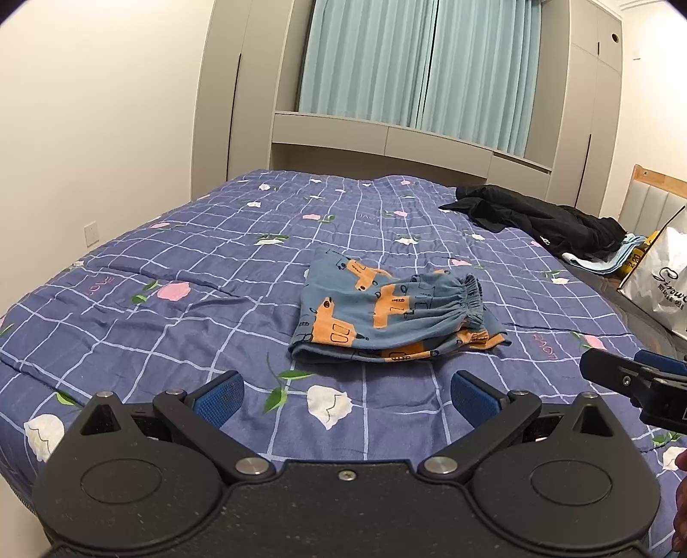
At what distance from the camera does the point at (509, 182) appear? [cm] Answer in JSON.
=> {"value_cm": 183.3}
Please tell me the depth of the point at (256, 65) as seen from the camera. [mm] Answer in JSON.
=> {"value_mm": 1545}
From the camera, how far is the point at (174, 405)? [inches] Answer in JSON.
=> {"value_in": 3.2}
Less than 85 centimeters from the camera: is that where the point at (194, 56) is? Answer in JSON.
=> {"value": false}
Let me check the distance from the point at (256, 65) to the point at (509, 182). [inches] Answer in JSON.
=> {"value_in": 70.0}
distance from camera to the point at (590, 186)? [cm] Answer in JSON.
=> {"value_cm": 175.9}
